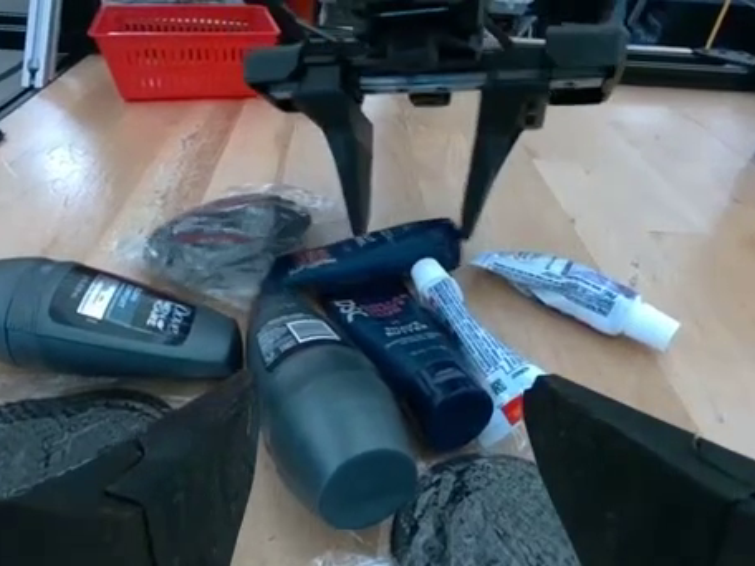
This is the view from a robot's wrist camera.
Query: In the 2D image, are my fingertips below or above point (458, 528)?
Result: In the 2D image, the fingertips are above point (458, 528).
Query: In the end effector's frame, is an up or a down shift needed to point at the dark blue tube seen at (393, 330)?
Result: The gripper should go down.
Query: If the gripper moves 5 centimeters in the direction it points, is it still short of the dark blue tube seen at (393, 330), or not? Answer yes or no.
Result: Yes.
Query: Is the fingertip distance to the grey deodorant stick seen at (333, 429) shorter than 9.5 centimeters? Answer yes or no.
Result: Yes.
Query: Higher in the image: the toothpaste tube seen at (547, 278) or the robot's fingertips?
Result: In the image, the toothpaste tube seen at (547, 278) appears higher than the robot's fingertips.
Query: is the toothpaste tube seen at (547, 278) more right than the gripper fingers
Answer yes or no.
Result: Yes.
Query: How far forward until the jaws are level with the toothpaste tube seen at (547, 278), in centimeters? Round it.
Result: Close to 15 centimeters.
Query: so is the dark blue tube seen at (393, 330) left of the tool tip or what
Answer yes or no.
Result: No.
